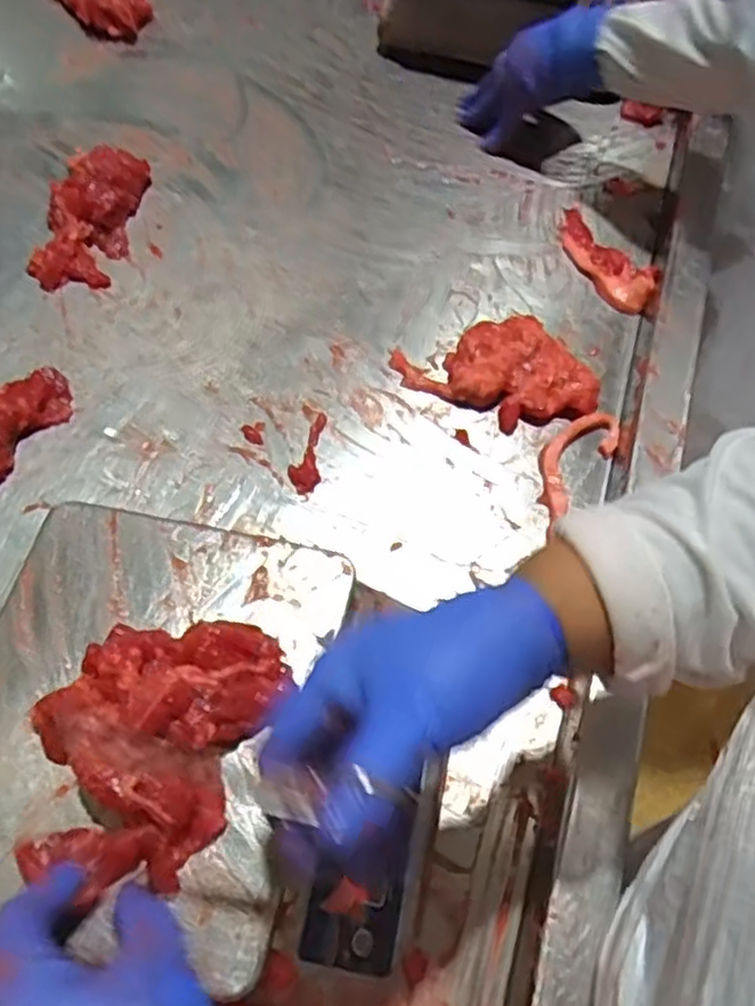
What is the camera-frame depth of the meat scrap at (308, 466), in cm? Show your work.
Edge pixels: (316, 414), (308, 494)
Physical size across the line of sight ≈ 6.5 cm
Apparent size = √((316 − 308)² + (494 − 414)²) = 80 px
Focal length ≈ 780 px
Distance from the camera = focal length × physical size / apparent size = 780 × 6.5 / 80 = 63.4 cm
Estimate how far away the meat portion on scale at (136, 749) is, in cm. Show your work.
Edge pixels: (158, 628), (158, 895)
Physical size across the line of sight ≈ 12.9 cm
Apparent size = 895 − 628 = 267 px
Distance from the camera = focal length × physical size / apparent size = 780 × 12.9 / 267 = 37.7 cm
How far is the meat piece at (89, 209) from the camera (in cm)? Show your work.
Edge pixels: (101, 145), (54, 291)
Physical size across the line of sight ≈ 14.1 cm
Apparent size = √((101 − 54)² + (291 − 145)²) = 153 px
Distance from the camera = focal length × physical size / apparent size = 780 × 14.1 / 153 = 71.9 cm
